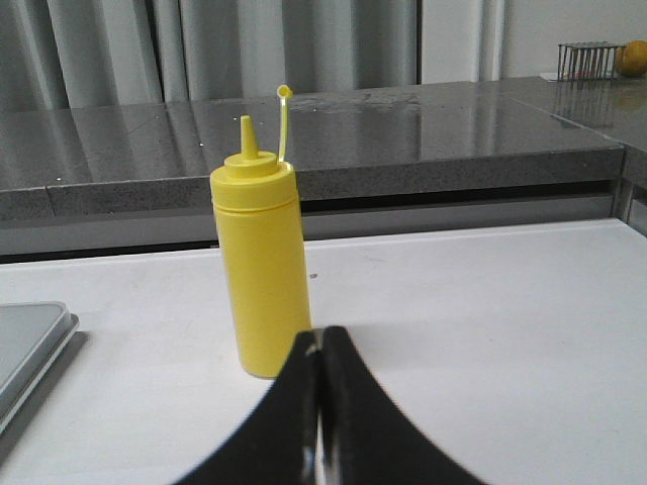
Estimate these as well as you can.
Query: How far away from the viewer does the bottle sit?
(A) 0.11 meters
(B) 0.23 meters
(C) 0.33 meters
(D) 0.16 meters
Result: (C)
Query: How far do the fingertips need to slide left or right to match up with the bottle?
(A) left: 0.05 meters
(B) right: 0.05 meters
Result: (A)
